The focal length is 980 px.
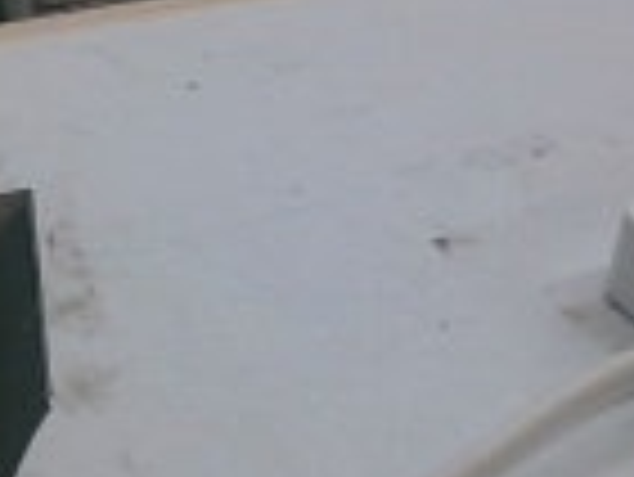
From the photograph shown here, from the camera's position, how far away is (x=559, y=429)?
0.240m

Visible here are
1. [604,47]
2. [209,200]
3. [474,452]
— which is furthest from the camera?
[604,47]

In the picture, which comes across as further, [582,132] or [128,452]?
[582,132]

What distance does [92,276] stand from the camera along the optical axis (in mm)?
297

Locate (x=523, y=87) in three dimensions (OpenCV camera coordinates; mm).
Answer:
(88, -64, 418)

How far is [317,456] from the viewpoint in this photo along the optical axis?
235 mm

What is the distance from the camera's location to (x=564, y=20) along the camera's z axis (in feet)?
1.602

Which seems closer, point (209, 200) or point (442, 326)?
point (442, 326)

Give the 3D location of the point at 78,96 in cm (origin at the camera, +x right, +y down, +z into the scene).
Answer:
(-10.1, -6.0, 40.9)

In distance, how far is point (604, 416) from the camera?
24.9 centimetres

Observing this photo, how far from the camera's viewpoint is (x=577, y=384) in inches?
9.46

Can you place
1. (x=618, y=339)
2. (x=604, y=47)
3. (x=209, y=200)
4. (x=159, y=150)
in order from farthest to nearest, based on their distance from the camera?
(x=604, y=47)
(x=159, y=150)
(x=209, y=200)
(x=618, y=339)

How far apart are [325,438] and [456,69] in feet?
0.787

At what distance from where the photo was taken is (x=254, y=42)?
18.07 inches

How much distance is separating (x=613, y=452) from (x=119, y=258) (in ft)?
0.518

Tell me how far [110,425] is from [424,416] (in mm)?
79

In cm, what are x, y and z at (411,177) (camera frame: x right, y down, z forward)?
(3.4, -2.2, 35.2)

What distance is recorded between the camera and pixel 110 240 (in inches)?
12.41

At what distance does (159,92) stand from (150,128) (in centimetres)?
3.3

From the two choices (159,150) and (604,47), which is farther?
(604,47)

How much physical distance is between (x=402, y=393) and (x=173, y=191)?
127mm

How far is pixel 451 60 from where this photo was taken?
44.3 cm

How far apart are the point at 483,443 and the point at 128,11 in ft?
1.139
